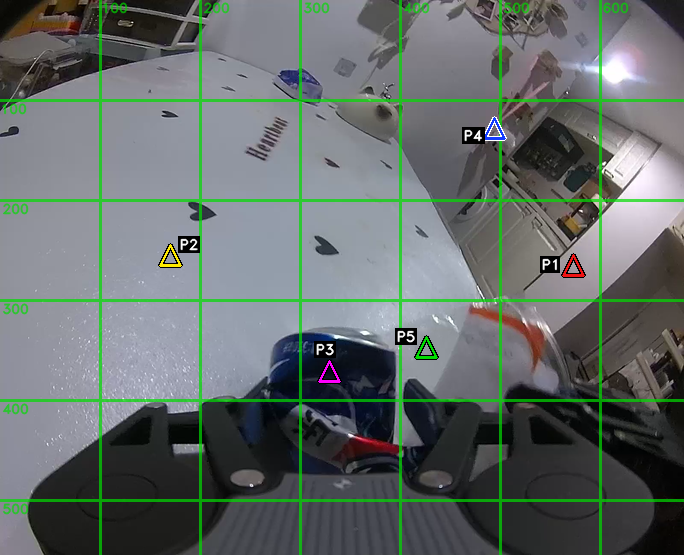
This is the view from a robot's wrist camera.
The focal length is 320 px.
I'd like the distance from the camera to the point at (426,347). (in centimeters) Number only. 27.7
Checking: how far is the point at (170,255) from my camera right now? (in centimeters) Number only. 18.6
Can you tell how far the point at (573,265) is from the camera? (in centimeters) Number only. 162.7
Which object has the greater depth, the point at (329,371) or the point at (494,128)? point at (494,128)
